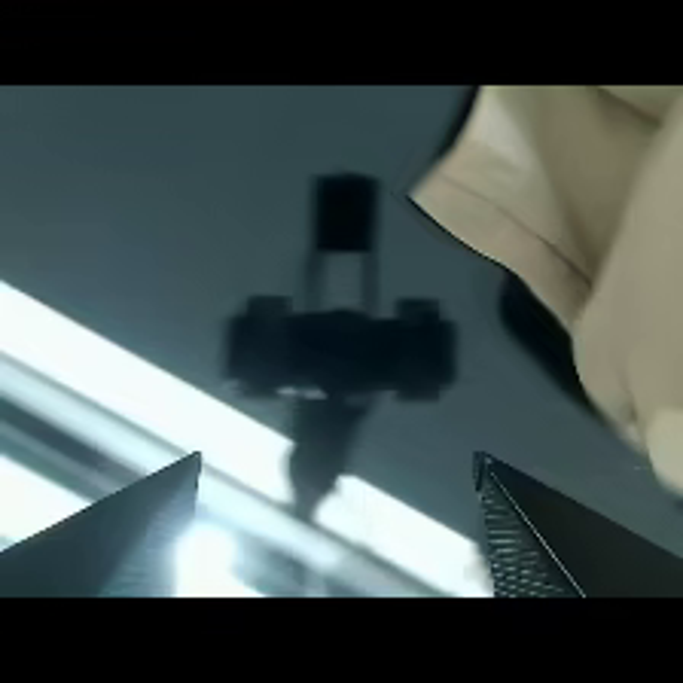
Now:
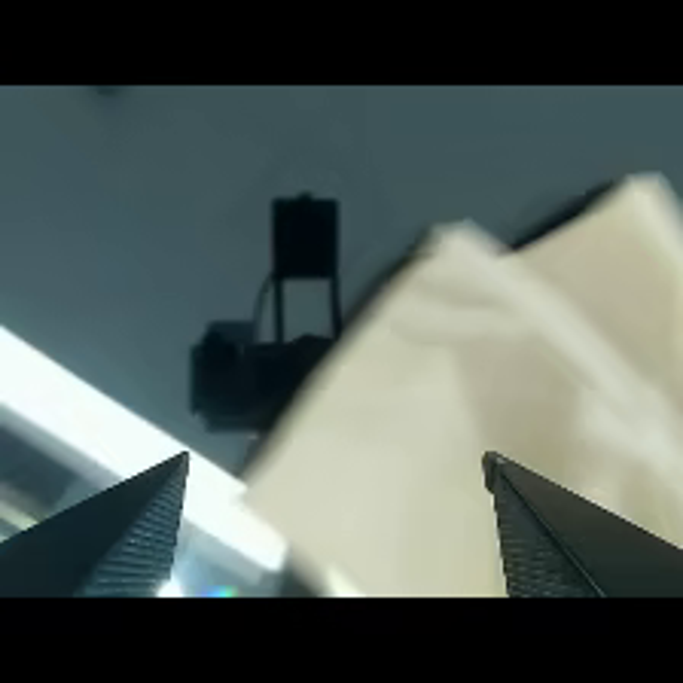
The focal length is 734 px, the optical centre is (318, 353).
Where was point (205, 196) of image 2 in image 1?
out of view
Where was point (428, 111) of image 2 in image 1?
out of view
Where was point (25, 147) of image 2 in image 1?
out of view
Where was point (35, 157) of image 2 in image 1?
out of view
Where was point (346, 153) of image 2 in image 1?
out of view
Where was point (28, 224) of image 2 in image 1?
out of view
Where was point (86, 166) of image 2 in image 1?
out of view
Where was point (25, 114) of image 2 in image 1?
out of view
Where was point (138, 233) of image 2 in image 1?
out of view
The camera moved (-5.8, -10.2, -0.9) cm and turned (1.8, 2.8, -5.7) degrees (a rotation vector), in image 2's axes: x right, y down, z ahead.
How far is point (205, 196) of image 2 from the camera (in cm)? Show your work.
Same point in image 1: out of view, so can't triangulate
Depth by eye ≈ 25.0 cm
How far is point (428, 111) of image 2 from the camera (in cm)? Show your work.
Same point in image 1: out of view, so can't triangulate
Depth by eye ≈ 24.5 cm
